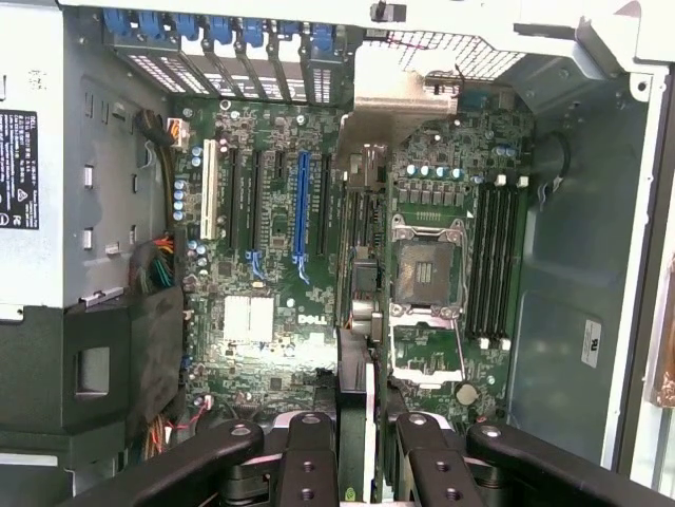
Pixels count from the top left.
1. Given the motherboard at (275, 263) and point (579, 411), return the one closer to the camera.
Point (579, 411).
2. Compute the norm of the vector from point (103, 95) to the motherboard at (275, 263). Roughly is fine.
18cm.
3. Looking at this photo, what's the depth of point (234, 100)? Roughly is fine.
37cm.
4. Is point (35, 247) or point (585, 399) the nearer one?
Point (35, 247).
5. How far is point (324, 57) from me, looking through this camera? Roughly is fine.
26cm.
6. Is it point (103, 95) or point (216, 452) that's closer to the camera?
Point (216, 452).
